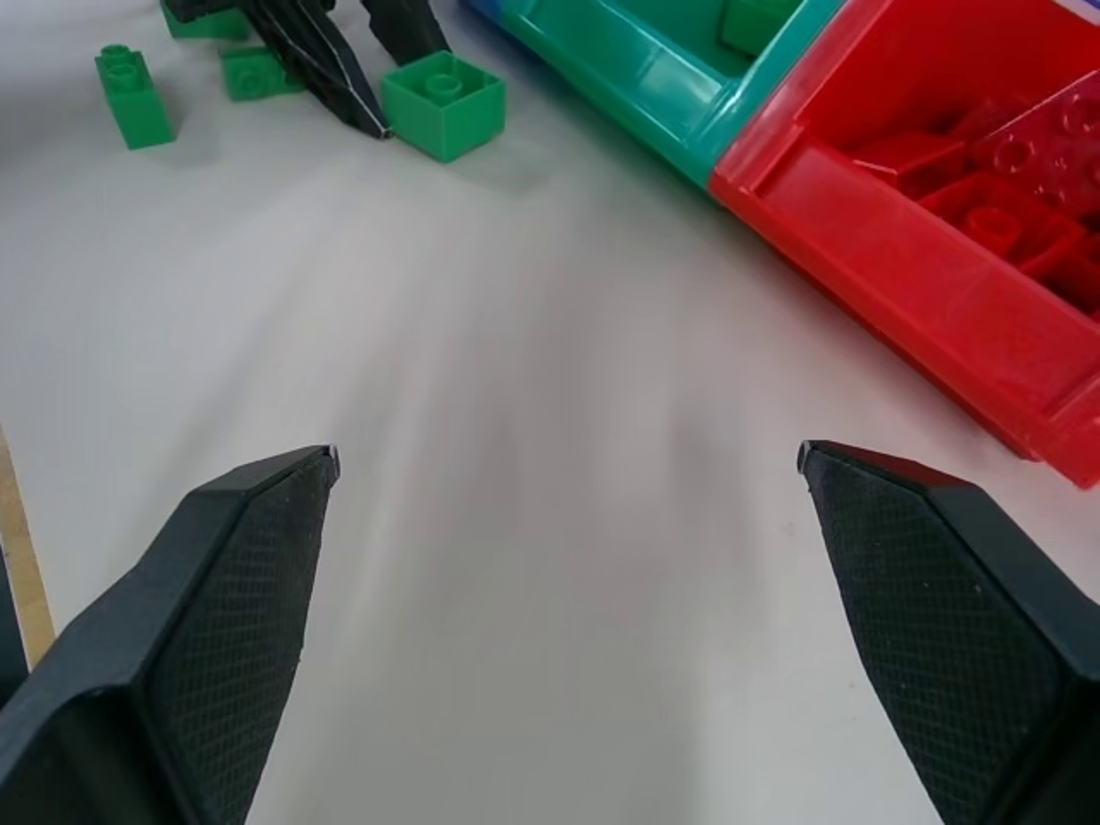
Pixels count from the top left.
A gripper closing on the small green block at [444, 103] needs an opening of about 4cm.
Along the camera's viewing axis, the small green block at [444, 103] is 23cm out.
